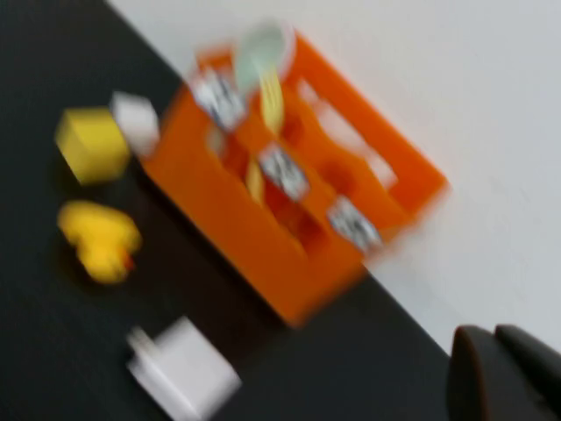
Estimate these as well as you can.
<question>Is the distance from the camera to point (223, 338) smaller than the distance from the camera to point (172, 79)? (Y/N)</question>
<answer>Y</answer>
<question>What's the distance from my viewpoint to point (266, 51), in centimeters? Tell me briefly.</question>
<answer>Depth: 44.3cm.</answer>
<question>Need depth of point (266, 338) from the camera. [centimeters] Tell me briefly.</question>
<answer>Estimated at 43.8cm.</answer>
<question>Along the viewing direction, how far away is point (151, 249), in centimeters? Tell me briefly.</question>
<answer>Looks like 42.6cm.</answer>
